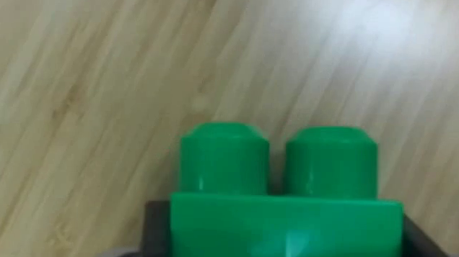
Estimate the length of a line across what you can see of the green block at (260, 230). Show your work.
Real span ≈ 6.2 cm
Edge pixels: (171, 229), (401, 234)
Span in the image = √((401 - 171)² + (234 - 229)²) = 230 px
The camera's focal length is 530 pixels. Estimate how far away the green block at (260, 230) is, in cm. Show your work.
Distance = focal length · real span / span in the image = 530 · 6.2 / 230 = 14.3 cm
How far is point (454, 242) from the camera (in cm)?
17.7
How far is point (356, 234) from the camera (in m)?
0.142
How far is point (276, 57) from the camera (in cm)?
17.9
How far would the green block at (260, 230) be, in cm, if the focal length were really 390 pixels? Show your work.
Distance = focal length · real span / span in the image = 390 · 6.2 / 230 = 10.5 cm
